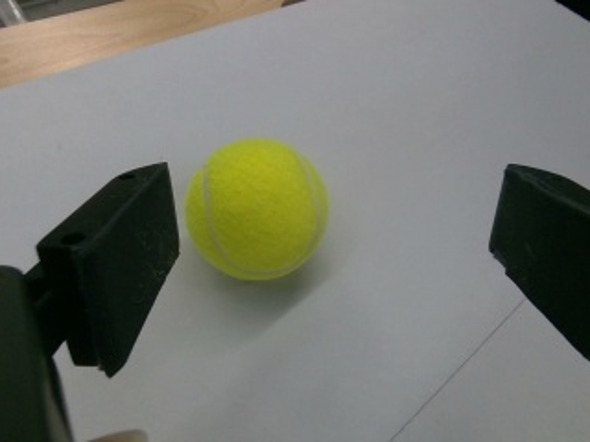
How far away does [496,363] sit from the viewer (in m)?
0.20

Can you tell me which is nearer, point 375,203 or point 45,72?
point 375,203

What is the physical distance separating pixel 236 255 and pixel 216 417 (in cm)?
7.0

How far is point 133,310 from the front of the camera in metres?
0.08

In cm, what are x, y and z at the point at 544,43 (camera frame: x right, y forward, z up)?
(24.5, 38.1, 17.5)

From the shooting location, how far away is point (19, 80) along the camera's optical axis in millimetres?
299

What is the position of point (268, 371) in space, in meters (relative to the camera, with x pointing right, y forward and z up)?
(-0.012, 0.183, -0.069)

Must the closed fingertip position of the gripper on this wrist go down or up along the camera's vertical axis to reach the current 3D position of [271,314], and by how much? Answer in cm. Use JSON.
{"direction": "down", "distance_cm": 5.1}

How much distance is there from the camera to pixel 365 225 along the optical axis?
0.768 ft

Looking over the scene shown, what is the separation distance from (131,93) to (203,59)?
61mm

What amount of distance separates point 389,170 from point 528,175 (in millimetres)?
174

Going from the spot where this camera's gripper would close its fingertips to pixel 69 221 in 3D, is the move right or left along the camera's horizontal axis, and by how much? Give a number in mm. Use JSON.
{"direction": "left", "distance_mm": 50}

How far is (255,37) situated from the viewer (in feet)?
1.07

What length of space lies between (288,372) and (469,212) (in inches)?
5.96

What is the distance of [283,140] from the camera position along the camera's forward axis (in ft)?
0.87

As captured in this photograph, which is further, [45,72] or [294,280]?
[45,72]

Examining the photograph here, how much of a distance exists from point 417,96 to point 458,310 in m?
0.17

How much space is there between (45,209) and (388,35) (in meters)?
0.30

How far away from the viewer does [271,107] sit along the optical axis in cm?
28.3

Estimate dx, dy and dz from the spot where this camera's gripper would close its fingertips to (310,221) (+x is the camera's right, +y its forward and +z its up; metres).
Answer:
(-0.002, 0.065, -0.005)

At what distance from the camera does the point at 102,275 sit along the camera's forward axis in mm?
71

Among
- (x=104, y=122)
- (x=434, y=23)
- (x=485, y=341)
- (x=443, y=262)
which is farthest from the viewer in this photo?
(x=434, y=23)

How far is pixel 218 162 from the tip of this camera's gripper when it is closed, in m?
0.08

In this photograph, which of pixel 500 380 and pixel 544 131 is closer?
pixel 500 380

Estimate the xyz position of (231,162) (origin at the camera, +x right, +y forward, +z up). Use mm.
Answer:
(-26, 169, 24)

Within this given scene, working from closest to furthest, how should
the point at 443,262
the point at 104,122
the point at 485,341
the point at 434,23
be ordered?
1. the point at 485,341
2. the point at 443,262
3. the point at 104,122
4. the point at 434,23

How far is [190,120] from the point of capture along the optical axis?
268mm
